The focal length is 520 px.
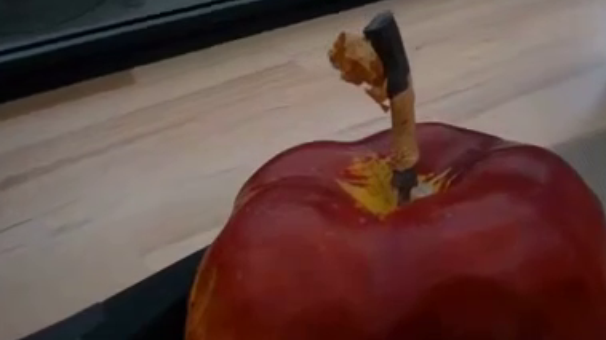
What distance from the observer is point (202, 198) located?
201 mm

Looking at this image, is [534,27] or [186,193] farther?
[534,27]

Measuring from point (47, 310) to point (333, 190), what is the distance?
0.13 m

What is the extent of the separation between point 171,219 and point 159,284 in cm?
11.1

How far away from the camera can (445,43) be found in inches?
11.10

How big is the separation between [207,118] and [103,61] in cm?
7.9

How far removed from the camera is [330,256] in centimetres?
6.7

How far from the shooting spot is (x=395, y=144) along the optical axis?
0.09 m

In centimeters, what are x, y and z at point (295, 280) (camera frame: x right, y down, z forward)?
(-0.1, 1.4, 6.6)

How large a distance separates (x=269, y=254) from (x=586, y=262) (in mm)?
43

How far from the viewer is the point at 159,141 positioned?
23.0 centimetres

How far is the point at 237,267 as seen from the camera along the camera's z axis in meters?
0.07

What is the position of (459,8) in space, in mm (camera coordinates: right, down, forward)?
(98, -101, 316)

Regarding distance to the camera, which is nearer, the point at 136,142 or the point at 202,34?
the point at 136,142

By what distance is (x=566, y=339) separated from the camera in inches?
2.46

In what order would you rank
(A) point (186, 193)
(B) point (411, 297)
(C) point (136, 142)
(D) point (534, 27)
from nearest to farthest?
(B) point (411, 297), (A) point (186, 193), (C) point (136, 142), (D) point (534, 27)

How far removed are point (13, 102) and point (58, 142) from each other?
0.149 feet

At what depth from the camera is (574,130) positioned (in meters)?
0.21

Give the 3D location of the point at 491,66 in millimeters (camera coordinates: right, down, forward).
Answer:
(98, -54, 261)

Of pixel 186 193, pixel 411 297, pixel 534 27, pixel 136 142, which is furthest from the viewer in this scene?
pixel 534 27

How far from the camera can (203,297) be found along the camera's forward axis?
0.240 ft

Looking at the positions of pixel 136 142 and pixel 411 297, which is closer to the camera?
pixel 411 297
